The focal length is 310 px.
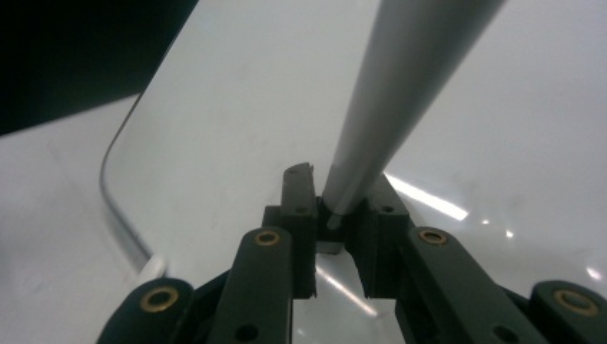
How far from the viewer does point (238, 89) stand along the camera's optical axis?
176 mm

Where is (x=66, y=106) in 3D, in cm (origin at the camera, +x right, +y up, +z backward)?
(-30.2, 8.3, -39.4)

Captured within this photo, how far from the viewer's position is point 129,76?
43.5 cm

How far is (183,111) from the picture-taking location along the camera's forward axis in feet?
0.643

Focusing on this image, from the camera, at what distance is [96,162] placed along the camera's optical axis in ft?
0.978

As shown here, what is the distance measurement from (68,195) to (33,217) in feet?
0.090

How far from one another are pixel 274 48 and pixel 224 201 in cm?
8.9

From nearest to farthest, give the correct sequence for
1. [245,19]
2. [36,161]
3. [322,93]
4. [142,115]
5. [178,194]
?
[322,93]
[178,194]
[245,19]
[142,115]
[36,161]

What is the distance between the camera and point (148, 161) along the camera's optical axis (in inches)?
7.81

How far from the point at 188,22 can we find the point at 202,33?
0.026 metres

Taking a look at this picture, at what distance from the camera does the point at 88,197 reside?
25.8 centimetres

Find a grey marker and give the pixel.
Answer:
[401,93]

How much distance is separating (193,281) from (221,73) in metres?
0.119

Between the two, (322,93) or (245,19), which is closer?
(322,93)

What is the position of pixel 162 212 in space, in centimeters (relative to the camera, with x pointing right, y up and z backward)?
(-7.9, -2.3, -17.5)

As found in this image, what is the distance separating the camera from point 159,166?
190 mm

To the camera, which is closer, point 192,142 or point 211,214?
point 211,214

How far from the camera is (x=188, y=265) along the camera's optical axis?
0.152 m
